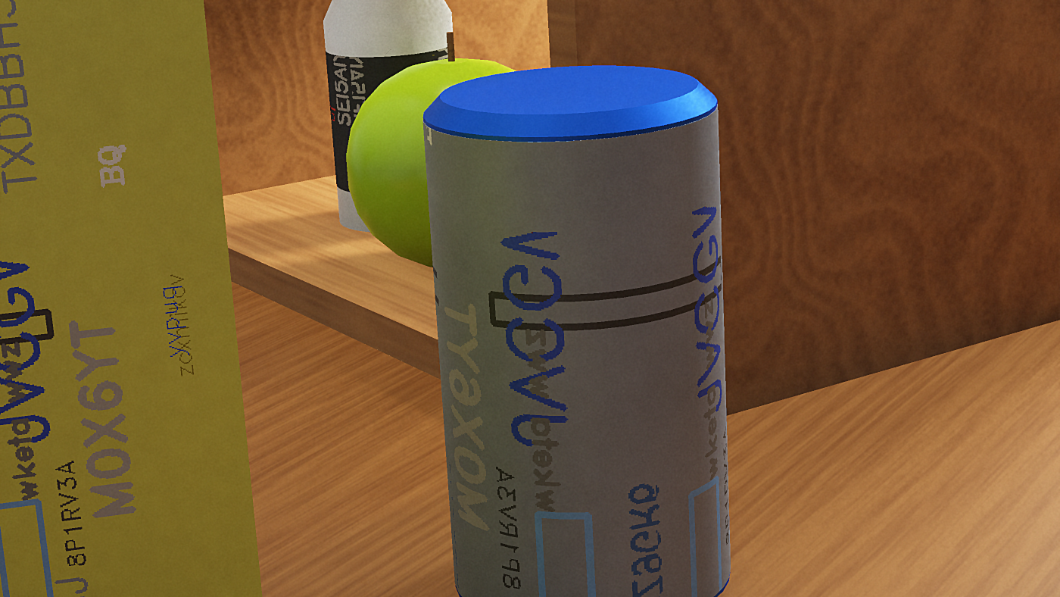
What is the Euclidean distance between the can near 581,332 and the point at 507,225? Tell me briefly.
Best guess: 1.1 inches.

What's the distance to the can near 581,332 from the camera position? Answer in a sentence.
The depth is 17.1 inches.

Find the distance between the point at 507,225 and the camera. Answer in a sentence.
That's 17.0 inches.

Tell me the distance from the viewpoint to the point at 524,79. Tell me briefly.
About 18.4 inches.

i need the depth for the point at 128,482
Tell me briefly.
Approximately 15.4 inches.

